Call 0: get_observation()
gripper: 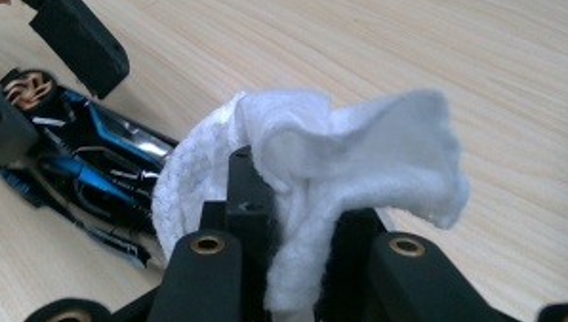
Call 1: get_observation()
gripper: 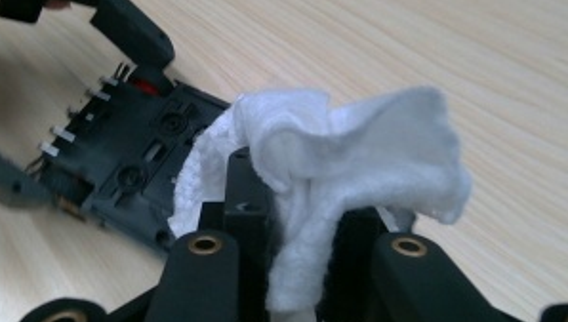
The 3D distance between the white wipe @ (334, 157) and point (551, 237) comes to 14.6 centimetres.
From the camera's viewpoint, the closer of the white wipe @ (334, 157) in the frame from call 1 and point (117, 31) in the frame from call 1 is the white wipe @ (334, 157) in the frame from call 1.
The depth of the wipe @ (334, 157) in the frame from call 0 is 8.5 centimetres.
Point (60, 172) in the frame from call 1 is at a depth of 15.3 centimetres.
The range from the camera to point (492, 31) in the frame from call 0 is 30.5 centimetres.
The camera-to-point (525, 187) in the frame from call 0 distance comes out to 21.4 centimetres.
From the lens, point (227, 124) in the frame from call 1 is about 9.7 centimetres away.
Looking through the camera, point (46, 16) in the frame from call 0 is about 15.1 centimetres away.
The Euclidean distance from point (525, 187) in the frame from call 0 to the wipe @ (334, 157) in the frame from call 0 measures 16.8 centimetres.
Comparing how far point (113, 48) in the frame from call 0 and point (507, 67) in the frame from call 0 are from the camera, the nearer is point (113, 48) in the frame from call 0.
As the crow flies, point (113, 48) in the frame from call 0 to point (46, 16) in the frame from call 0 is 2.8 centimetres.
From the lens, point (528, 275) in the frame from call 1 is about 17.4 centimetres away.
